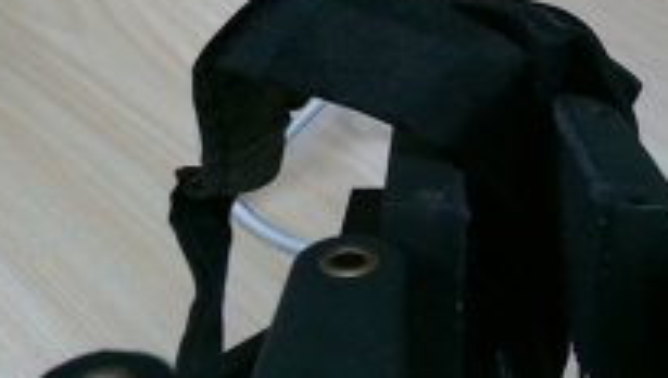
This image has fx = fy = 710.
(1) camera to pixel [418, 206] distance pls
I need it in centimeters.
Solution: 7.8
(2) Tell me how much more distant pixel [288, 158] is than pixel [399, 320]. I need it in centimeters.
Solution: 25.8
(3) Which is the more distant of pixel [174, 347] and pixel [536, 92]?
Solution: pixel [174, 347]
